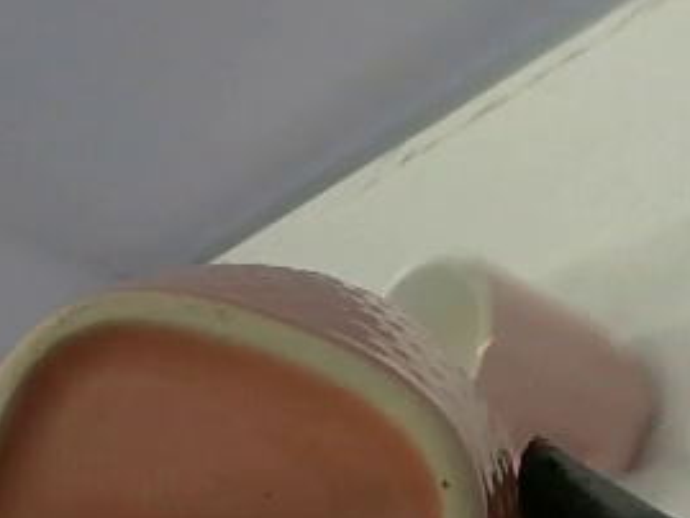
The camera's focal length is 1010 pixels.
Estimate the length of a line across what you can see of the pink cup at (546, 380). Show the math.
True size: about 12.6 cm
Endpoints: (406, 272), (639, 453)
Size in the image = sqrt((639 - 406)^2 + (453 - 272)^2) = 295 px
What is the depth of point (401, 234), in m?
0.656
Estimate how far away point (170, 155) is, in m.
0.825
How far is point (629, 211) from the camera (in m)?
0.490
